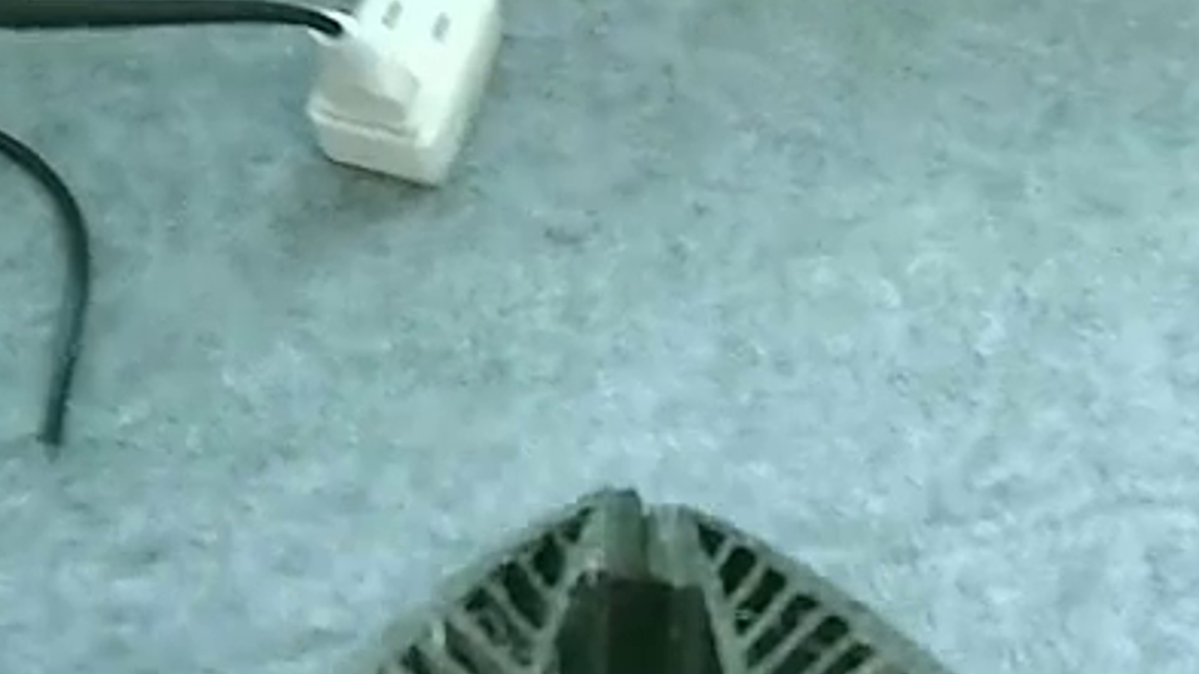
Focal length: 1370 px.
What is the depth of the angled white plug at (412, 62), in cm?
32.1
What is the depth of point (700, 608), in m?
0.108
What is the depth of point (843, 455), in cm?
30.5
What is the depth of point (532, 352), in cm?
30.9
